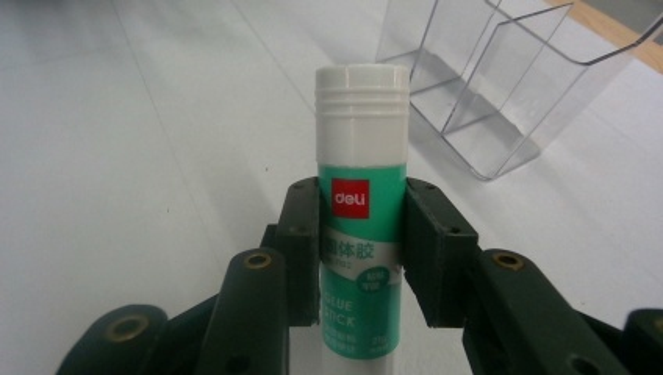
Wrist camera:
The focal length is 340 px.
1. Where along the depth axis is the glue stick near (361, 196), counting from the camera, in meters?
0.079 meters
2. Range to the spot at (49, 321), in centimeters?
14.5 centimeters
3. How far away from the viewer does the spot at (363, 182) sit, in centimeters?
7.8 centimeters
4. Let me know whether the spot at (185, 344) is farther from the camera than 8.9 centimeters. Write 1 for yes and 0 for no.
0
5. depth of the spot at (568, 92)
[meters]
0.155 meters
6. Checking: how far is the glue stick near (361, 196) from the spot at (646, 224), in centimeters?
22.2 centimeters
